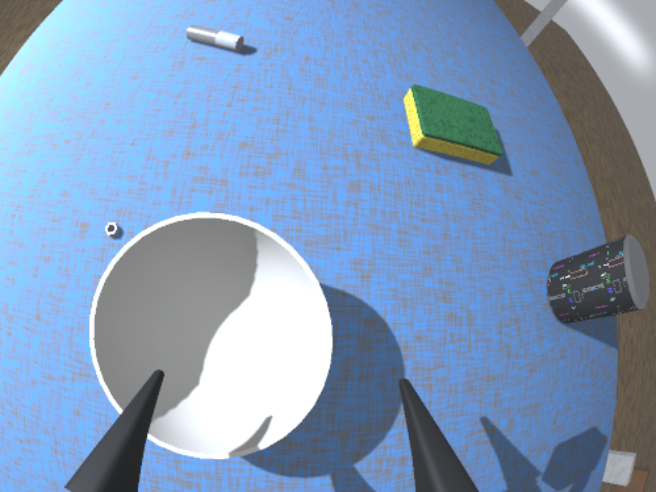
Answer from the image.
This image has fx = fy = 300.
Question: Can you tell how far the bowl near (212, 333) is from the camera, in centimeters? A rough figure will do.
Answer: 19

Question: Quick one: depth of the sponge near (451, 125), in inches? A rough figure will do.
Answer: 11

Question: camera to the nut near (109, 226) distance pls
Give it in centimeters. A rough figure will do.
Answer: 19

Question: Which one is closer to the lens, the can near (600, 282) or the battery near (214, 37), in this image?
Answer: can

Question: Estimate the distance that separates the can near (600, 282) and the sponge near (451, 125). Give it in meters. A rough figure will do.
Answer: 0.21

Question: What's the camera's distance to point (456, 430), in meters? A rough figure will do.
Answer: 0.21

